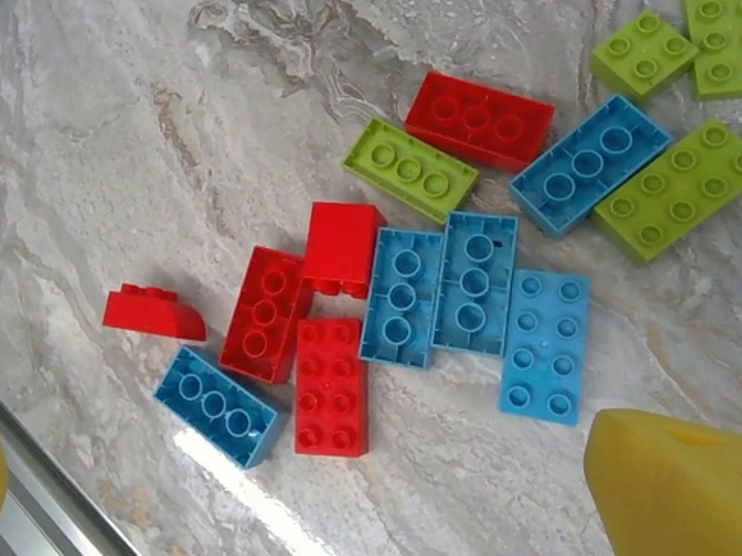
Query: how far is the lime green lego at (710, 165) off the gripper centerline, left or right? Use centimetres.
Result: Right: 18.0 centimetres.
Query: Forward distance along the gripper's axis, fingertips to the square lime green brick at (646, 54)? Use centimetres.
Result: 20.8 centimetres.
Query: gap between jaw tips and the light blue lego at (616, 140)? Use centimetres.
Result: 24.0 centimetres.
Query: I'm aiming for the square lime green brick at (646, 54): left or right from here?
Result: Right.
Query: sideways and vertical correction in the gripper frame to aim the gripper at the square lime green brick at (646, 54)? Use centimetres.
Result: Right: 16.5 centimetres, then up: 2.5 centimetres.
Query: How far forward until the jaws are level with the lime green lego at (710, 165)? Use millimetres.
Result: 167 millimetres.
